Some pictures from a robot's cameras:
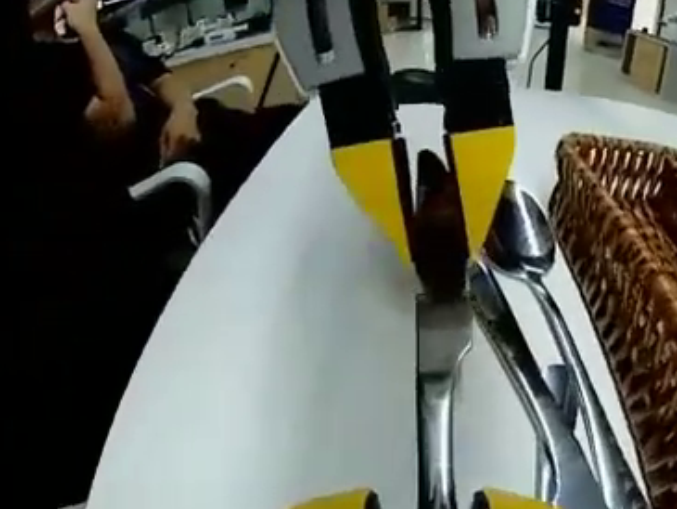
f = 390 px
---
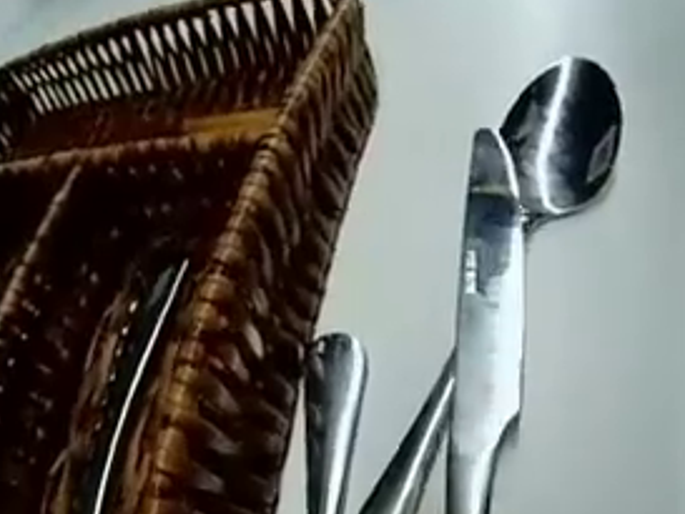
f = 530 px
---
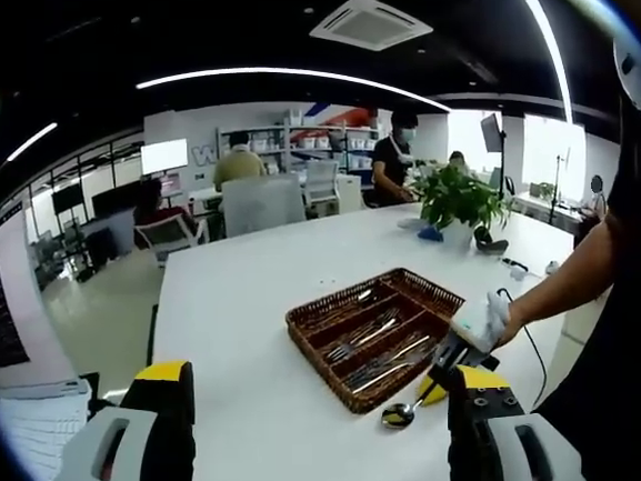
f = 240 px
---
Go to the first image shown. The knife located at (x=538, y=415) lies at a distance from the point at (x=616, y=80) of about 526.2 cm.
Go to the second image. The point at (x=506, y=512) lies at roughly 11.9 cm from the camera.
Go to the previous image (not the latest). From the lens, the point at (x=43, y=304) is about 15.7 cm away.
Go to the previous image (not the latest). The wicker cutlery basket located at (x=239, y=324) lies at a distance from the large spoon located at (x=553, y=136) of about 11.7 cm.
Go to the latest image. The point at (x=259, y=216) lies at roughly 123.9 cm from the camera.
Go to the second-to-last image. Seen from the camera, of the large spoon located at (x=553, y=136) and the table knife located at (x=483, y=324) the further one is the large spoon.
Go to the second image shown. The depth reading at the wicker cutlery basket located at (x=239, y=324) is 12.3 cm.
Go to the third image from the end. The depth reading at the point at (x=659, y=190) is 19.7 cm.
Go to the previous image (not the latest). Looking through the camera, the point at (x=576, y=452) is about 12.3 cm away.
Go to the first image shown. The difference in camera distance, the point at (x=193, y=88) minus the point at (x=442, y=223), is 180.0 cm.
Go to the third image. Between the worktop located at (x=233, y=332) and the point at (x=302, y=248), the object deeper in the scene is the point at (x=302, y=248).
